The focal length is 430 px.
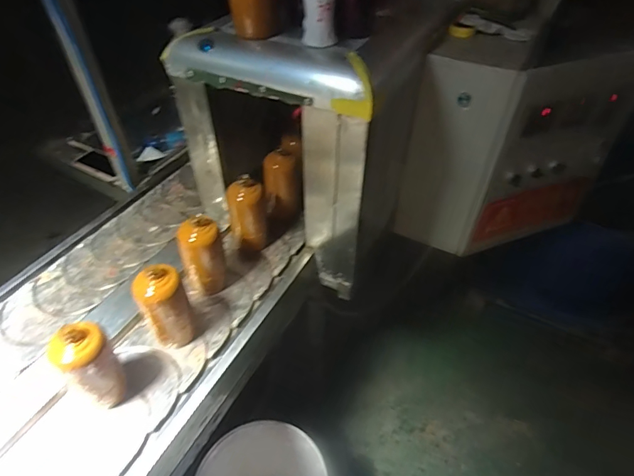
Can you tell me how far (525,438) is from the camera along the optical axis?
1.322 m

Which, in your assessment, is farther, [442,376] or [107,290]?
[442,376]

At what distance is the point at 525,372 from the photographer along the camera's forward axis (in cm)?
141.6

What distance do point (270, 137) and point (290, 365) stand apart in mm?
595

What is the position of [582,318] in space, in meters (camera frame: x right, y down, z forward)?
(0.880, 0.268, 1.395)

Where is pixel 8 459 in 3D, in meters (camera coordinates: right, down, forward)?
(-0.485, 0.348, 0.677)

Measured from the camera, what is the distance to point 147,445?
2.269ft

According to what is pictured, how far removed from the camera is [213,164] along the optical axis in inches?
37.61

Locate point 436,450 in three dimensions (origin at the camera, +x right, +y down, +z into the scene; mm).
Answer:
(364, 647, 1287)

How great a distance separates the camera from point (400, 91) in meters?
0.842

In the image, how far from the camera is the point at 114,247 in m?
0.996

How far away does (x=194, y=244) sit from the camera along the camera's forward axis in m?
0.819

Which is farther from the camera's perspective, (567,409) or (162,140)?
(162,140)

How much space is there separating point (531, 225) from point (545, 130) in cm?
32.7

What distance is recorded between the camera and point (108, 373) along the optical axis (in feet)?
2.444

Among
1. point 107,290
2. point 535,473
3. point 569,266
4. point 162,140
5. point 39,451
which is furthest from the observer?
point 162,140

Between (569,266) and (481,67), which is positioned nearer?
(481,67)

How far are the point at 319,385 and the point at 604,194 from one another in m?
1.137

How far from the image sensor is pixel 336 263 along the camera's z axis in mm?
969

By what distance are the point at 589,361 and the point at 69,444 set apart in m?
1.432

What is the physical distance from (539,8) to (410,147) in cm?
44.9

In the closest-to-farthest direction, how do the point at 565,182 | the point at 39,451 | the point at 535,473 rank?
the point at 39,451 < the point at 565,182 < the point at 535,473

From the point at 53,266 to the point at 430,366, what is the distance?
121.0cm
